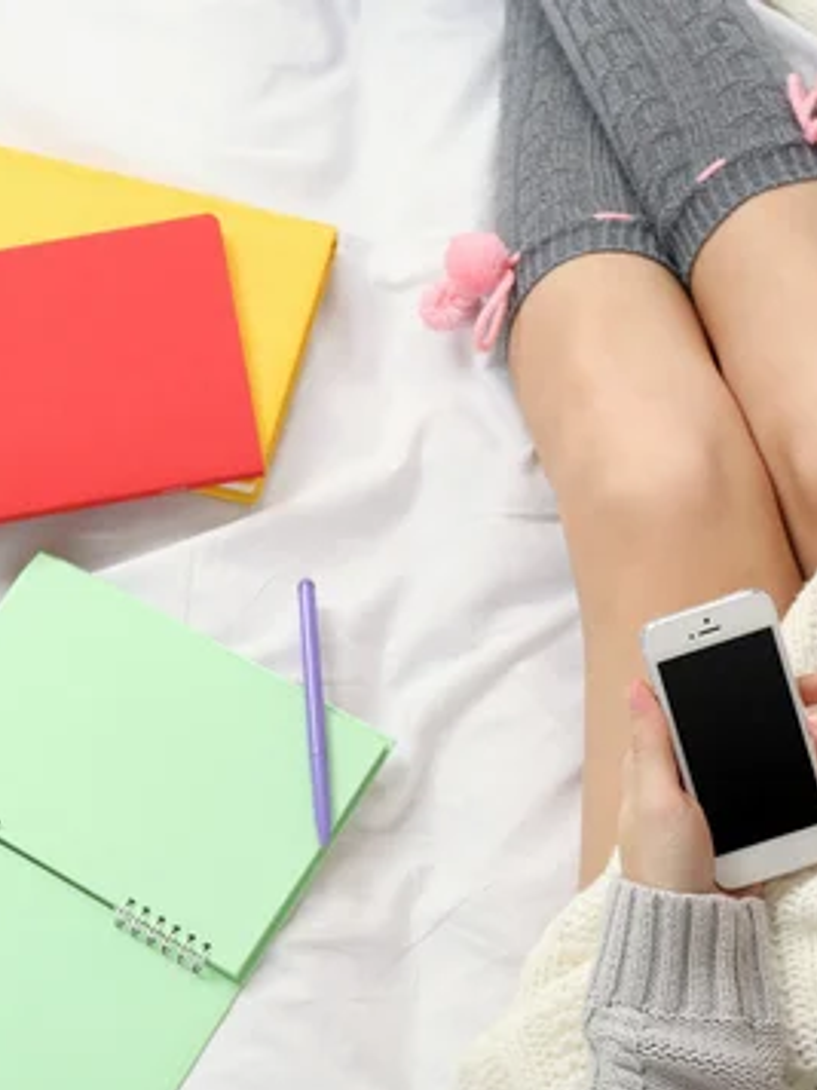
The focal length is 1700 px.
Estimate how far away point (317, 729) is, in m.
0.850
